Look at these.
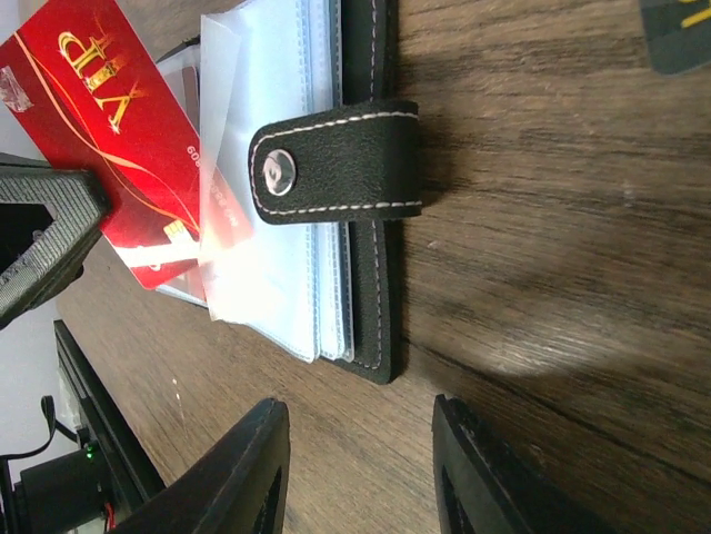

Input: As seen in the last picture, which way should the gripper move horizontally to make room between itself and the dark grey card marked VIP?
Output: left
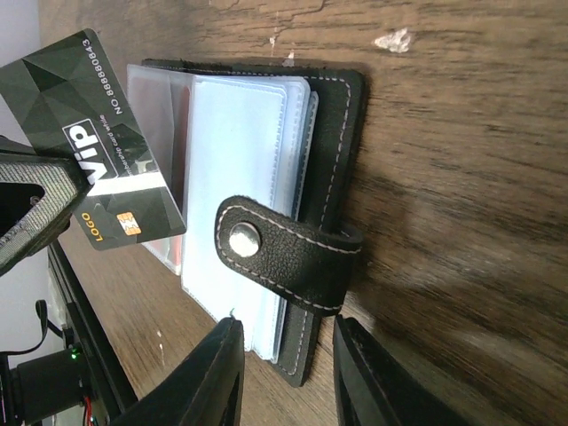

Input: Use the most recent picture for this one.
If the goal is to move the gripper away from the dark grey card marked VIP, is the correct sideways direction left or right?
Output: right
